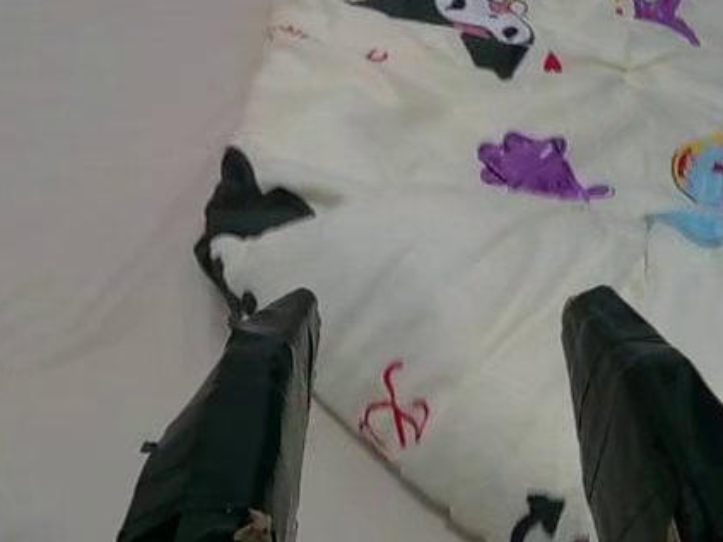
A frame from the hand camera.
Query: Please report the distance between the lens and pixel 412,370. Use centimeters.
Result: Maybe 37.1 cm.
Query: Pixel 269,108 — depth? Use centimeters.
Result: Somewhere near 57.8 cm.
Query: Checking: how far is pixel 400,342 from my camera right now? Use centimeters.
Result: About 37.6 cm from the camera.
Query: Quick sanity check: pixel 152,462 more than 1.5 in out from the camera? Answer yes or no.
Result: Yes.
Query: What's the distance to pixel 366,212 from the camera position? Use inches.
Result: Somewhere near 15.8 in.
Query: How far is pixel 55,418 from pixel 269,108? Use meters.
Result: About 0.294 m.
